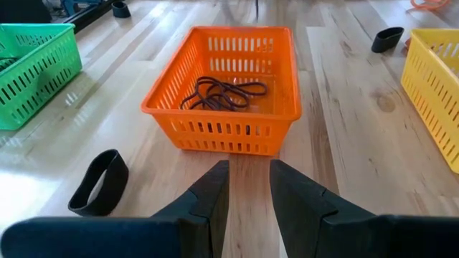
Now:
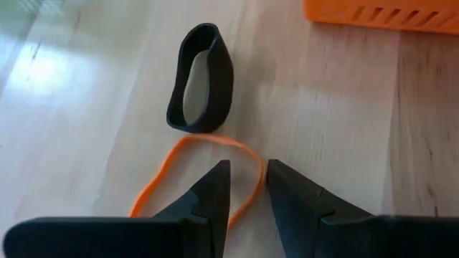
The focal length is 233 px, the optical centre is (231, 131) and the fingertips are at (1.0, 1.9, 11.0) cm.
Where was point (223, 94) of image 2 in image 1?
[115, 184]
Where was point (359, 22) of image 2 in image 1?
[206, 149]
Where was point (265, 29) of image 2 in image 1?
[154, 154]
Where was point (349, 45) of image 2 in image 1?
[200, 161]
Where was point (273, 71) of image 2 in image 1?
[153, 177]
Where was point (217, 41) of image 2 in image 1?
[117, 157]
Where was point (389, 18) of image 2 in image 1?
[219, 146]
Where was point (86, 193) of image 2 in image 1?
out of view
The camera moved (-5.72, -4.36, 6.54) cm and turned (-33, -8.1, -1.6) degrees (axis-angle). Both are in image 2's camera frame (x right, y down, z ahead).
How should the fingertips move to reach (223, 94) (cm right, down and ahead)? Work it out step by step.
Match in image 1: (115, 184)
Lens distortion: small
Without the rotation = (115, 184) rotated by (33, 8.1, 1.6) degrees = (151, 43)
Disparity in x = 151 - 223 = -72 px
Pixels from centre = 151 - 231 = -80 px
Depth = (focal length × move right - pixels from centre × move ahead) / disparity = (233 × (-5.72) - (-80) × 6.54) / (-72) = (-1332.76 - (-523.2)) / (-72) = -809.56 / (-72) = 11.2 cm
Right of the camera = (x - centre x) × depth / focal length = (223 - 231) × 11.2 / 233 = -0.4 cm
Down from the camera = (y - centre y) × depth / focal length = (94 - 131) × 11.2 / 233 = -1.8 cm
From the fingertips = (right, down, depth) - fingertips = (-0.4, -1.8, 11.2) - (1.0, 1.9, 11.0) = (-1.4, -3.7, 0.2) cm
Between the fingers? no
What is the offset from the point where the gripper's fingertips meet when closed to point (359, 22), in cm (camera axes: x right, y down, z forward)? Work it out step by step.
Match in image 1: (206, 149)
Lens distortion: small
Without the rotation = (206, 149) rotated by (33, 8.1, 1.6) degrees = (240, 4)
Disparity in x = 240 - 359 = -119 px
Pixels from centre = 240 - 231 = 9 px
Depth = (focal length × move right - pixels from centre × move ahead) / disparity = (233 × (-5.72) - 9 × 6.54) / (-119) = (-1332.76 - 58.86) / (-119) = -1391.62 / (-119) = 11.7 cm
Right of the camera = (x - centre x) × depth / focal length = (359 - 231) × 11.7 / 233 = 6.4 cm
Down from the camera = (y - centre y) × depth / focal length = (22 - 131) × 11.7 / 233 = -5.5 cm
From the fingertips = (right, down, depth) - fingertips = (6.4, -5.5, 11.7) - (1.0, 1.9, 11.0) = (5.4, -7.4, 0.7) cm
Between the fingers? no
